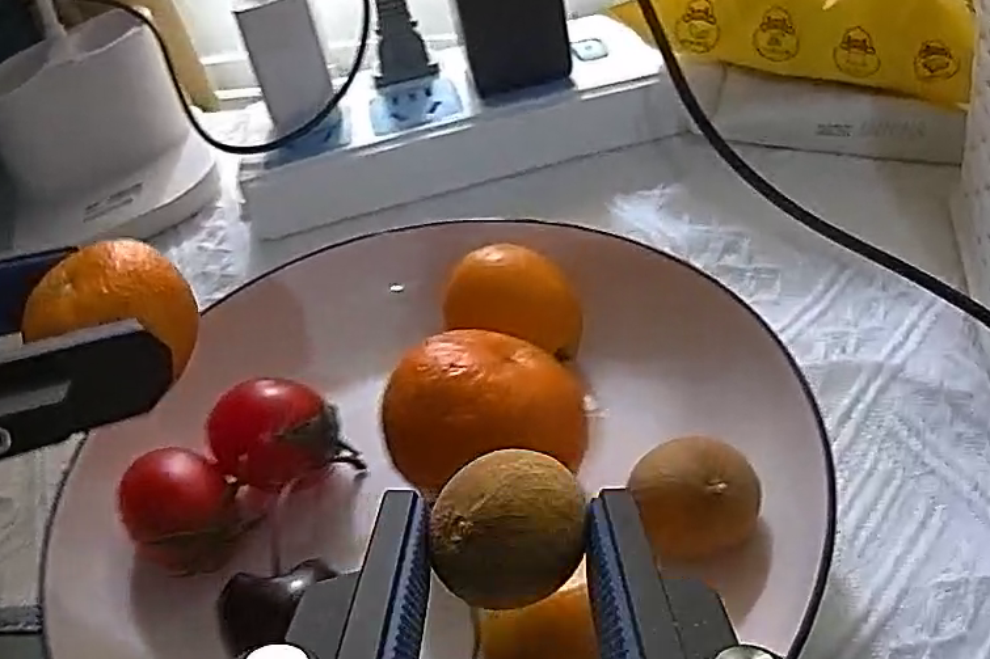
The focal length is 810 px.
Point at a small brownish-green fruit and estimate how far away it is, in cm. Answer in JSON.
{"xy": [512, 511], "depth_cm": 11.1}
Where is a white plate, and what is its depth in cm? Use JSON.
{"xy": [679, 358], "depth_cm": 19.4}
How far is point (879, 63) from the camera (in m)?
0.243
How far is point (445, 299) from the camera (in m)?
0.210
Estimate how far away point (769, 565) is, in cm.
14.7
